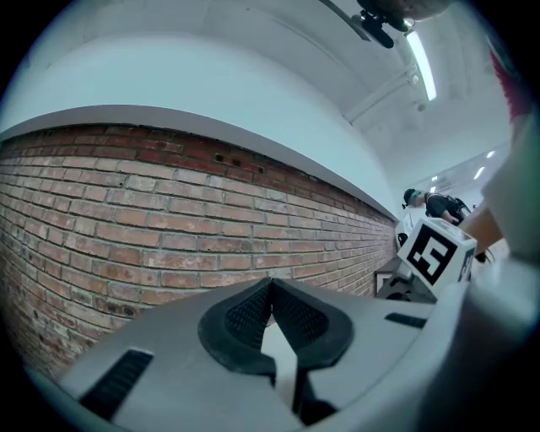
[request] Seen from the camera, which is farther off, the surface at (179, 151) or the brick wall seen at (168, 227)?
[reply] It's the surface at (179, 151).
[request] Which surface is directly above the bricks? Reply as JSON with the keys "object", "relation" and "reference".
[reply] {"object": "white wall", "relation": "above", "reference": "brick wall"}
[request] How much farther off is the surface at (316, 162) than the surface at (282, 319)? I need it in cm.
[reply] That's about 53.2cm.
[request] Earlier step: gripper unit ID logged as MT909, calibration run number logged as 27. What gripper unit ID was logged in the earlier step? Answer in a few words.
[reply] MT909
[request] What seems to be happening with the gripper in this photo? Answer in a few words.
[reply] Being held or moved, nothing gripped
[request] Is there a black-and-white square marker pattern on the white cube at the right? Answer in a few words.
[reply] Yes, there is.
